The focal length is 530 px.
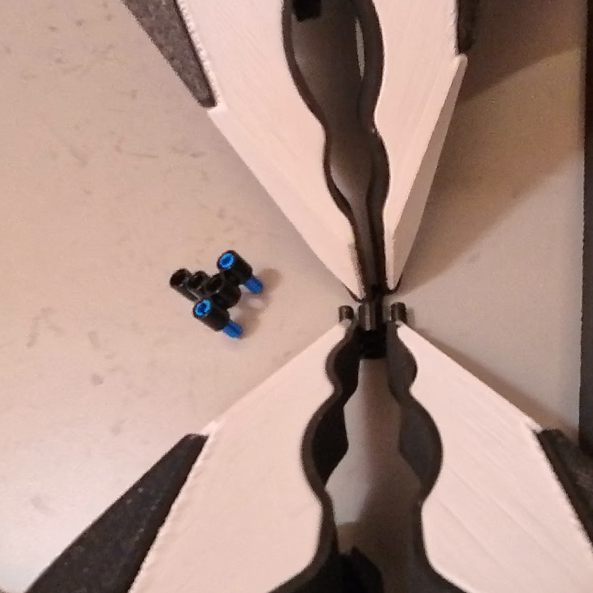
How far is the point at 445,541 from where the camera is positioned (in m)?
0.067

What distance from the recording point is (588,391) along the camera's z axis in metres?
0.134

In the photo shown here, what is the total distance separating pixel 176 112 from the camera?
0.699 ft

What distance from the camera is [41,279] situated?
19.2 cm
